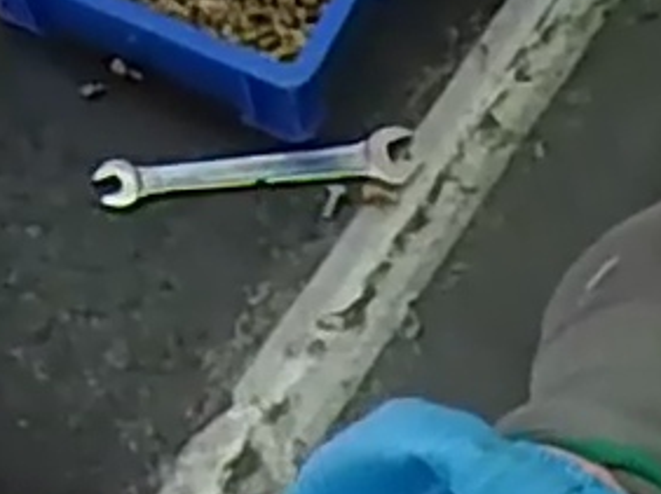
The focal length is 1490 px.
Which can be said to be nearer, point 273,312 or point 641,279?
point 641,279

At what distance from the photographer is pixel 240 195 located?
0.566 metres

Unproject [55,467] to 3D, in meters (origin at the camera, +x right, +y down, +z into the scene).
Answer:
(-0.097, 0.078, 0.528)

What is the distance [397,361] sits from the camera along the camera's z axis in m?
0.534

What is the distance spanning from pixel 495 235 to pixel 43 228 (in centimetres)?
17.1

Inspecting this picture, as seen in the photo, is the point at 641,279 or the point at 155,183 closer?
the point at 641,279

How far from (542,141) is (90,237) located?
6.90 inches

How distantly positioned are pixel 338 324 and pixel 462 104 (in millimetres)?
102

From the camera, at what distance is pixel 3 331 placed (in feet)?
1.797

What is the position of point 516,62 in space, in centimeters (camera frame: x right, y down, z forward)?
(7.3, -7.2, 58.1)

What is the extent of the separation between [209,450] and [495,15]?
0.683ft

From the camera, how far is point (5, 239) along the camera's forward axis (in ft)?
1.858

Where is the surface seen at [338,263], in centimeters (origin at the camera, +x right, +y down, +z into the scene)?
(0.3, 0.6, 55.1)

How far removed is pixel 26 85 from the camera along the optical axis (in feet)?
1.951

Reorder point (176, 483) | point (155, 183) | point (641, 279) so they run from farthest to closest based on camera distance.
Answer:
point (155, 183) → point (176, 483) → point (641, 279)

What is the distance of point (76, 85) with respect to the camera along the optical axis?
0.593m

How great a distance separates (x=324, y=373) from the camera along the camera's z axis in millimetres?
534

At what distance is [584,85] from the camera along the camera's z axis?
0.573 meters

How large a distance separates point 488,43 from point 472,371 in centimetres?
13.8

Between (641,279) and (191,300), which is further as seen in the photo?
(191,300)

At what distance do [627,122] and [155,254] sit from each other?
0.186 meters

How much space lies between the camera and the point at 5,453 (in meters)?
0.531

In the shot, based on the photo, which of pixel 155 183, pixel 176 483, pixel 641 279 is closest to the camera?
pixel 641 279
